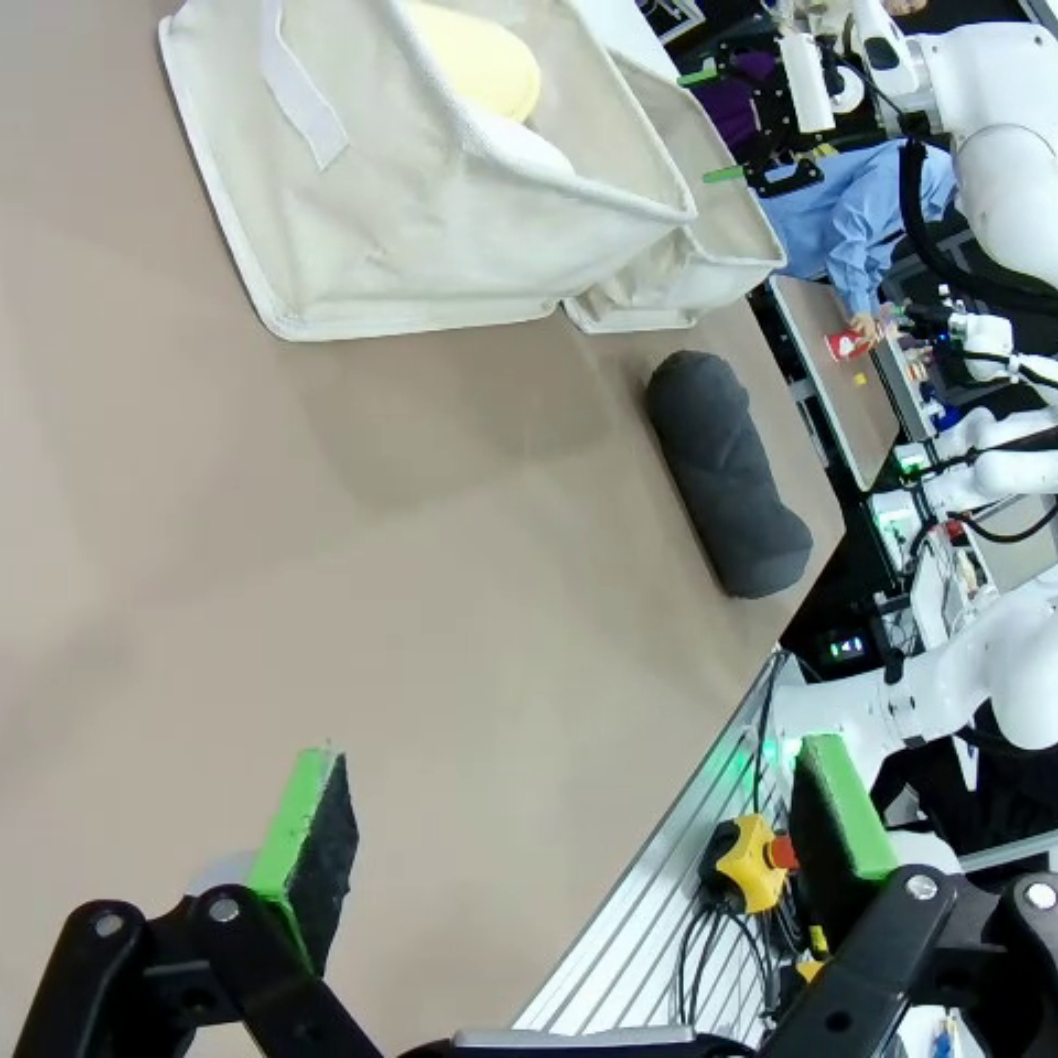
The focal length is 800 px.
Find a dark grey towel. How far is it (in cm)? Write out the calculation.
Position in the image: (732, 468)
Opposite edges: (672, 356), (779, 591)
Size in the image = sqrt((779 - 672)^2 + (591 - 356)^2) = 258 px
True size: about 21.0 cm
Distance from the camera = focal length * true size / size in the image = 800 * 21.0 / 258 = 65.1 cm
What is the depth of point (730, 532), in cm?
62.9
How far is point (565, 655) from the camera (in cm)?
44.9
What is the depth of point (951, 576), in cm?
240.3
